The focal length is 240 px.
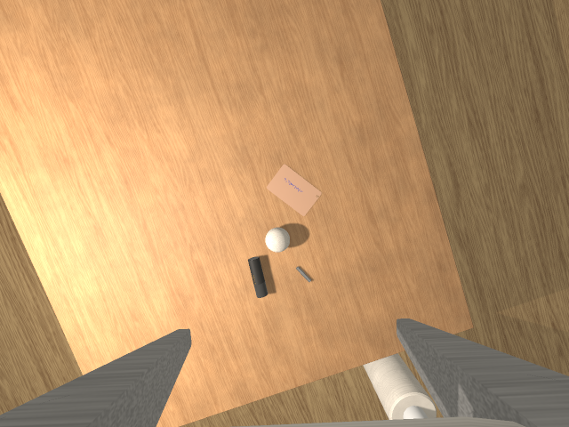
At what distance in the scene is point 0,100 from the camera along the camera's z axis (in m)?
0.411

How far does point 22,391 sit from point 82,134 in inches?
62.89

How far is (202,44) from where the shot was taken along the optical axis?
1.342 feet

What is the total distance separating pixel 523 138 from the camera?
44.72 inches

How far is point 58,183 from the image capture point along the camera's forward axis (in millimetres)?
425

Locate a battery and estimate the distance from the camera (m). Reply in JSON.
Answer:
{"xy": [258, 277], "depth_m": 0.425}

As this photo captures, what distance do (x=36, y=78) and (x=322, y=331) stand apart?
26.30 inches

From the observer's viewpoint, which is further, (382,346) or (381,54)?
(382,346)

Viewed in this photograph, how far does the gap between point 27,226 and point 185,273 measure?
11.41 inches

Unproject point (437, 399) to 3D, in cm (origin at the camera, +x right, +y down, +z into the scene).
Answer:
(5.4, 6.6, 8.6)

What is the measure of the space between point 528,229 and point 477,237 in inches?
9.83

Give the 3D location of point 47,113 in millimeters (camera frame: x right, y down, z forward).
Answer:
(-405, -171, 414)

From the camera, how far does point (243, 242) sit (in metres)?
0.440

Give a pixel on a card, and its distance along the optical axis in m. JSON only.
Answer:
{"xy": [293, 189], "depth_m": 0.432}

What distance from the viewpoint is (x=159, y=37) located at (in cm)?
40.7

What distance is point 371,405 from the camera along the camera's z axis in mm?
1241

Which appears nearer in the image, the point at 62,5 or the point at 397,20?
the point at 62,5

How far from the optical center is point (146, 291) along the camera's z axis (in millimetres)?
445

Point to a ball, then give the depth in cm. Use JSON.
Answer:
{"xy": [277, 239], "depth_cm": 39.8}

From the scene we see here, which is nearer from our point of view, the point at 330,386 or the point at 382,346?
the point at 382,346
